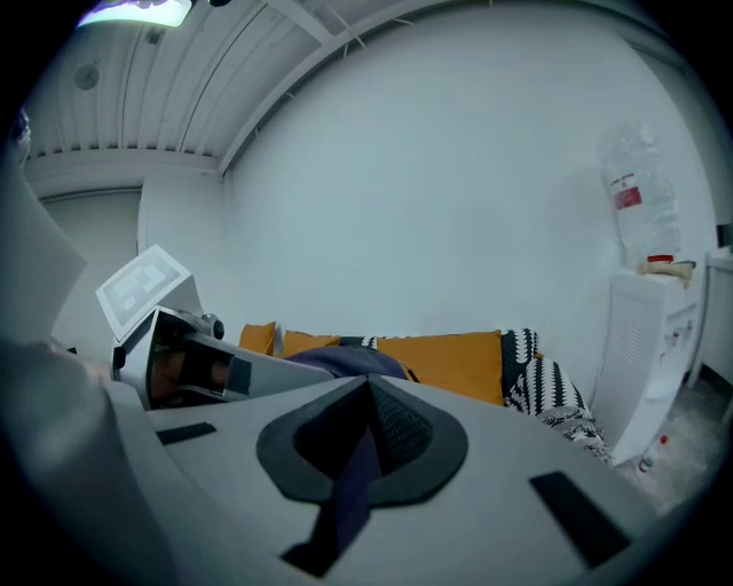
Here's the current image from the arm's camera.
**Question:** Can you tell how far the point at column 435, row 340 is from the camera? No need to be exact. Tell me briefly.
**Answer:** Somewhere near 66cm.

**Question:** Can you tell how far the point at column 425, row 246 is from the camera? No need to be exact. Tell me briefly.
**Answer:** Somewhere near 75cm.

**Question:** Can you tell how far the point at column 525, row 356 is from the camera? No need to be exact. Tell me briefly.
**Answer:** Somewhere near 51cm.

